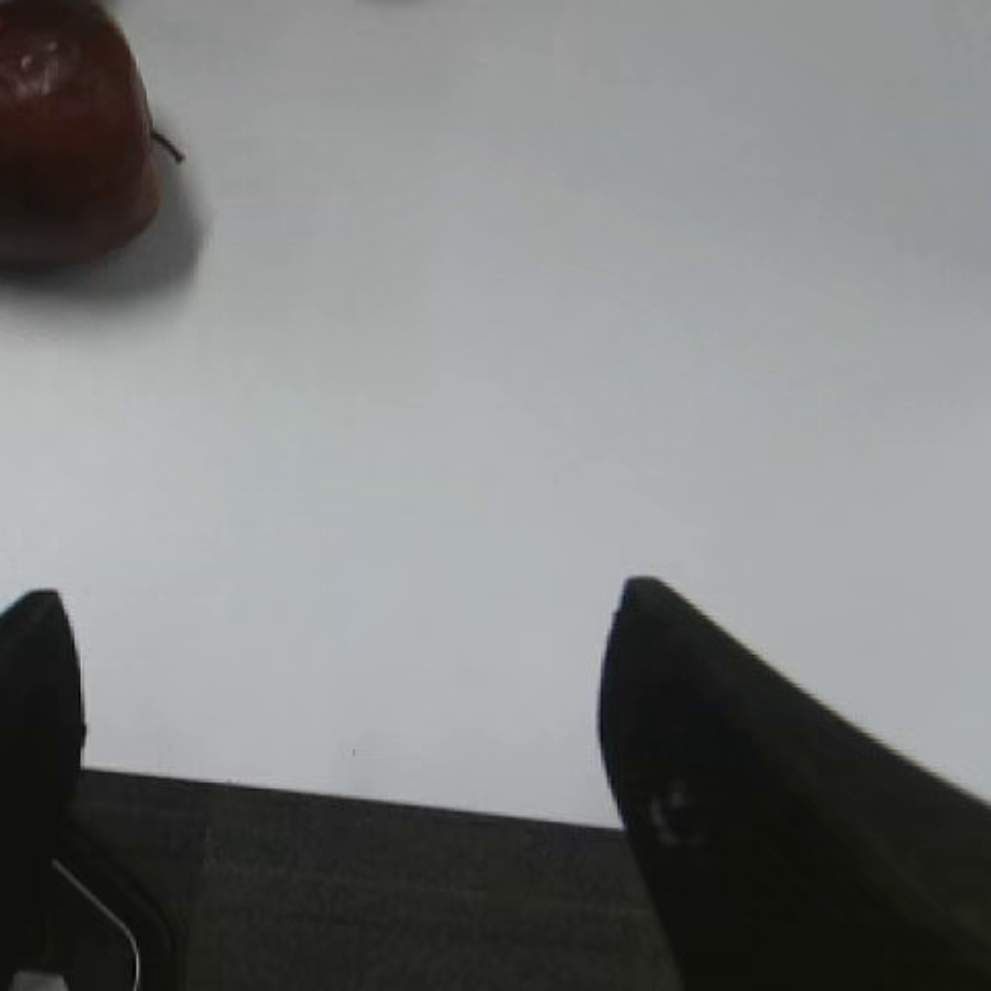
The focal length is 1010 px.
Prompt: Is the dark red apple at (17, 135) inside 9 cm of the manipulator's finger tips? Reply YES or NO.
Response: NO

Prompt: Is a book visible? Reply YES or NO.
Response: NO

